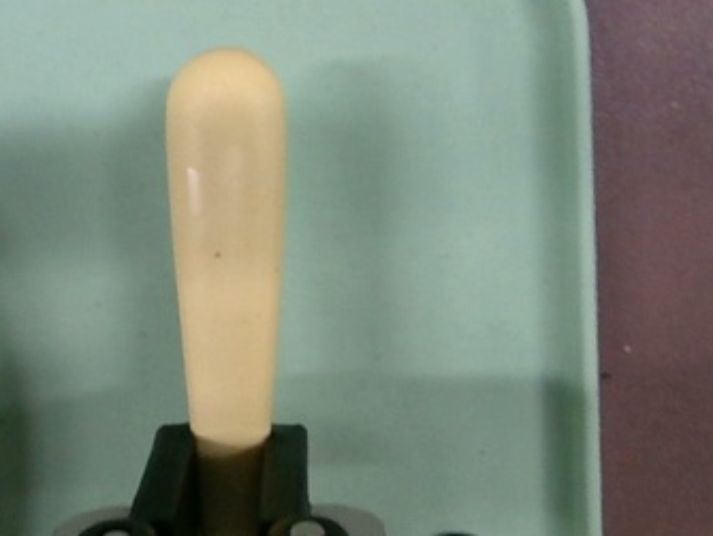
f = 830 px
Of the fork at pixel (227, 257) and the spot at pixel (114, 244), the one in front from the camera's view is the fork at pixel (227, 257).
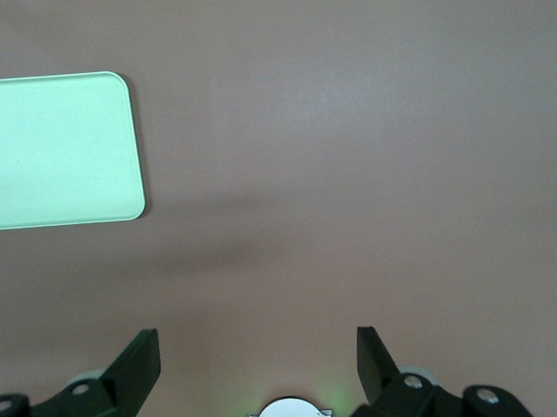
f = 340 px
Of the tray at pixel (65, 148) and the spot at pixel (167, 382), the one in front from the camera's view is the tray at pixel (65, 148).
